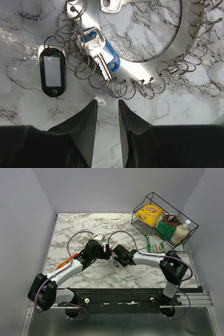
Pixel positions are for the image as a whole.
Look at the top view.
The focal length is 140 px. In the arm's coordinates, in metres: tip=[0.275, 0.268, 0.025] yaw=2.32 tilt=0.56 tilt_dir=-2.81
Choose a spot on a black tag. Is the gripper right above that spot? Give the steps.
Black tag: pixel (52, 71)
Going straight down, the gripper lands at: (105, 98)
Gap right in the image ≈ -0.052 m
Gap up in the image ≈ 0.037 m
Image right, in the arm's axes = (cos(yaw), sin(yaw)) = (cos(2.32), sin(2.32)) = (-0.681, 0.732)
Image up, in the arm's axes = (-sin(yaw), cos(yaw)) = (-0.732, -0.681)
Move = gap right · image right + gap up · image up = -0.052 · (-0.681, 0.732) + 0.037 · (-0.732, -0.681) = (0.008, -0.063) m
Goal = tip + move = (0.275, 0.268) + (0.008, -0.063) = (0.283, 0.205) m
Length of the move = √(0.008² + (-0.063)²) = 0.064 m
Lined up (within 0.02 m)? 0.064 ≥ 0.02, so no
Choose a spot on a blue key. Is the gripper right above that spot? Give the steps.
Blue key: pixel (104, 52)
Going straight down, the gripper lands at: (105, 98)
Gap right in the image ≈ -0.001 m
Gap up in the image ≈ 0.053 m
Image right, in the arm's axes = (cos(yaw), sin(yaw)) = (cos(2.32), sin(2.32)) = (-0.681, 0.732)
Image up, in the arm's axes = (-sin(yaw), cos(yaw)) = (-0.732, -0.681)
Move = gap right · image right + gap up · image up = -0.001 · (-0.681, 0.732) + 0.053 · (-0.732, -0.681) = (-0.038, -0.037) m
Goal = tip + move = (0.275, 0.268) + (-0.038, -0.037) = (0.237, 0.231) m
Length of the move = √((-0.038)² + (-0.037)²) = 0.053 m
Lined up (within 0.02 m)? 0.053 ≥ 0.02, so no
